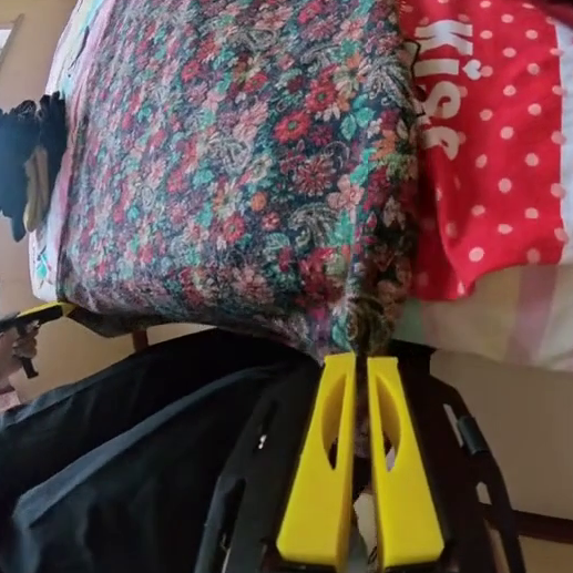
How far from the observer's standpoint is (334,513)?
55mm

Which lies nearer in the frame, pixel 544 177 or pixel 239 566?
pixel 239 566

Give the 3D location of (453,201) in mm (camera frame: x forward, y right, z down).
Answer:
(122, 69, -40)

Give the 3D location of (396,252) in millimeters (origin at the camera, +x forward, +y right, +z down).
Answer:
(131, 47, -16)

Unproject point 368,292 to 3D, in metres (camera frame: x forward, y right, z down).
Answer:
(0.133, 0.035, 0.002)

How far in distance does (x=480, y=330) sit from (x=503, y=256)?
0.049 metres

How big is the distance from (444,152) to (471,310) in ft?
0.256

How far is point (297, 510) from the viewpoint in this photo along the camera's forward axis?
57mm

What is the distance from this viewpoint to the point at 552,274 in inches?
4.16

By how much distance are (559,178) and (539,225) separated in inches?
0.91

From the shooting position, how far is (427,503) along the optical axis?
5.2 cm

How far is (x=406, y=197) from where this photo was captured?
0.128 m

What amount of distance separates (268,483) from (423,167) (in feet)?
0.451

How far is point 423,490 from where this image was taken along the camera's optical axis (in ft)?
0.182

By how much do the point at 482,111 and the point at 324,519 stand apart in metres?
0.162

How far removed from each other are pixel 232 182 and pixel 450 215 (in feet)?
0.411

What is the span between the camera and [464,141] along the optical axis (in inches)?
4.67

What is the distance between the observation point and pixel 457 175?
0.122 meters

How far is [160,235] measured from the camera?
23.6 cm
